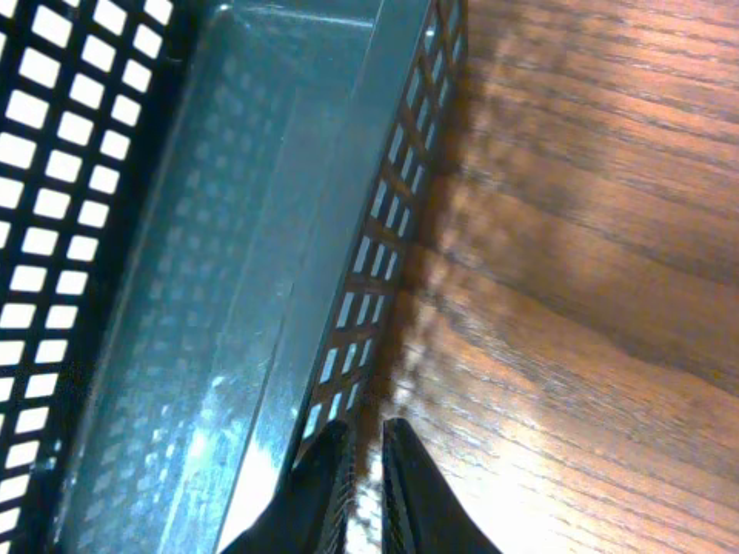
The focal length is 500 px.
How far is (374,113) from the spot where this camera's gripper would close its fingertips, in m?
0.066

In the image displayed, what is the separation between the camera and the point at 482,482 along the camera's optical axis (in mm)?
146

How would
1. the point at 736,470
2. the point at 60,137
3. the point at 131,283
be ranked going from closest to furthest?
1. the point at 736,470
2. the point at 60,137
3. the point at 131,283

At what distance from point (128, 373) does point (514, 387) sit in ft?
0.439

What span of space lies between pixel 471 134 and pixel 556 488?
0.107 metres

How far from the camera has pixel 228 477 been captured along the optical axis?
0.548 ft

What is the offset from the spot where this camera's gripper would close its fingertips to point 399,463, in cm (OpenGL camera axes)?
(0.5, 0.7, 2.2)

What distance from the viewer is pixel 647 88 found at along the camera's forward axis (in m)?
0.142

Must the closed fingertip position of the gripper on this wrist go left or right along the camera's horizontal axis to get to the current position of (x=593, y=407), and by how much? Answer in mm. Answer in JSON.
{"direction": "right", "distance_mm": 63}

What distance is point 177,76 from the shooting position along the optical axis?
0.179 metres

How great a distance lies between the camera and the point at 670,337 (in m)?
0.135

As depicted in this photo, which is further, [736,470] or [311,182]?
[311,182]

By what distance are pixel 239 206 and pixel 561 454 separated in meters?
0.128

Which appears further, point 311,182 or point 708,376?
point 311,182

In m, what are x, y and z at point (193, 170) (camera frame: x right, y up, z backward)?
(-0.063, 0.038, -0.178)

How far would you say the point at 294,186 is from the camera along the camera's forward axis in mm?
167

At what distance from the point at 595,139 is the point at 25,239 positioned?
0.566 ft

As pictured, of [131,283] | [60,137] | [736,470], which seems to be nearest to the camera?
[736,470]

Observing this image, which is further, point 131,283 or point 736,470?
point 131,283

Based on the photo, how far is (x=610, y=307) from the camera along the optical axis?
0.459ft

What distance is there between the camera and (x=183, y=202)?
178 millimetres

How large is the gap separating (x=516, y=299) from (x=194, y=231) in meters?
0.111

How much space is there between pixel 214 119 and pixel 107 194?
4.5 cm

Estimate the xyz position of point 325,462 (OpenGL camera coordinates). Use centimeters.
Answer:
(-0.6, -2.7, -7.2)

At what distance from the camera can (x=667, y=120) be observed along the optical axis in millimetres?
139

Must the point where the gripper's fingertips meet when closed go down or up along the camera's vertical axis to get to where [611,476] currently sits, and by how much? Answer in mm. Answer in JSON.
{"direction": "down", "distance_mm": 20}

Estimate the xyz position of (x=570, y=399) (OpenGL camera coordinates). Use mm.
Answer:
(57, -34, -141)
